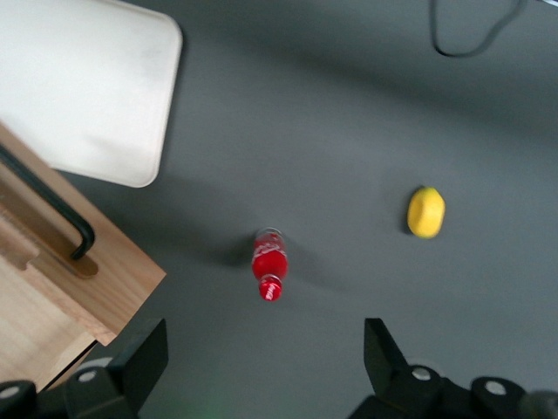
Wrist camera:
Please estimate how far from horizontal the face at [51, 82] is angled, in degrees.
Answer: 0 deg
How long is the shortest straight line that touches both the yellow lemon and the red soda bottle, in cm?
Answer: 21.4 centimetres
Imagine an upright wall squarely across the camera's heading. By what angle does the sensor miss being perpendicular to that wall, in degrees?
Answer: 14 deg
